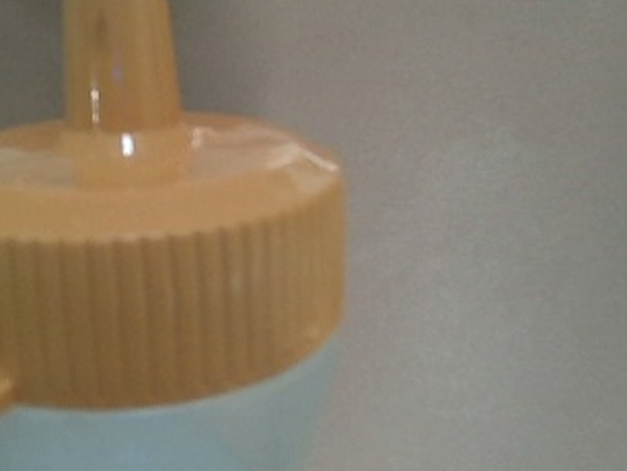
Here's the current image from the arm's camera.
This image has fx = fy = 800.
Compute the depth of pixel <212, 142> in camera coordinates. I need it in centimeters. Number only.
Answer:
25.7
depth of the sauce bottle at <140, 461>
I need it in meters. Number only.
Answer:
0.085
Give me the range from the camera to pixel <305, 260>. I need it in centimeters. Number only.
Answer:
27.1
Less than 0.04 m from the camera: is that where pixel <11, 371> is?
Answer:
no
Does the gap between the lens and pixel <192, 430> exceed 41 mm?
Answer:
yes
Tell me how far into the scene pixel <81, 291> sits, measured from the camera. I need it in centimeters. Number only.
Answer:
7.7
